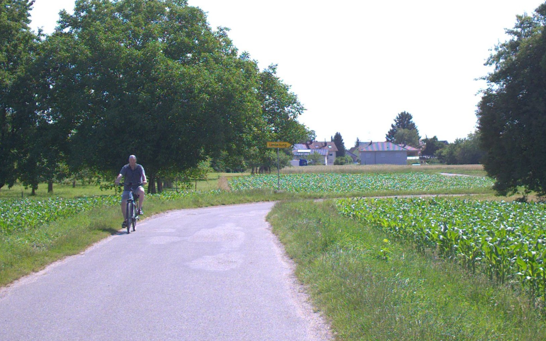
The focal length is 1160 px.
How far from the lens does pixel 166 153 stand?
217ft

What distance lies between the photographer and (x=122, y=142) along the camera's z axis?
6522cm

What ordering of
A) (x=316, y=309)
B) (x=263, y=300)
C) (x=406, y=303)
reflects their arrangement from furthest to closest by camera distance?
(x=263, y=300)
(x=316, y=309)
(x=406, y=303)

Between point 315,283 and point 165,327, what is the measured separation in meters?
4.01

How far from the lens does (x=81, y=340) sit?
10168mm

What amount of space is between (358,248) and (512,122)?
38028mm

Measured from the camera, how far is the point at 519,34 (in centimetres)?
5750

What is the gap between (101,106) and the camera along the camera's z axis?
65399 millimetres

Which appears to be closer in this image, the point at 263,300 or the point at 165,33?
the point at 263,300

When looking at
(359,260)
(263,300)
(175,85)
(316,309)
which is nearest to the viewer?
(316,309)

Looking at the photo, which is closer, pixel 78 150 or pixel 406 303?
pixel 406 303

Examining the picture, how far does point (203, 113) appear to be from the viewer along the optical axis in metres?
63.4

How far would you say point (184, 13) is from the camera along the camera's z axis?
6922 cm

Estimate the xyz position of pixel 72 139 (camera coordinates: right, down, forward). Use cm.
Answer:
(-1163, -180, 6709)

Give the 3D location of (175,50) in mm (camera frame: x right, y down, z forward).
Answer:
(-5795, -7128, 68841)

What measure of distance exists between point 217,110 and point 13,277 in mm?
49053

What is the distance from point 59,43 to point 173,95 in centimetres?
837

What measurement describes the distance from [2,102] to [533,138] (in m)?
31.7

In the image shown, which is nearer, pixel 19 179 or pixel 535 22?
pixel 535 22

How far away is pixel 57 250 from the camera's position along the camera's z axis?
2073 centimetres

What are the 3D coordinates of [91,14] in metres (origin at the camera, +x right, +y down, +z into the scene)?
(-11.35, -9.70, 72.44)

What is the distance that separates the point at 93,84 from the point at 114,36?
3.00 m

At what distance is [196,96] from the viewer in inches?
2482
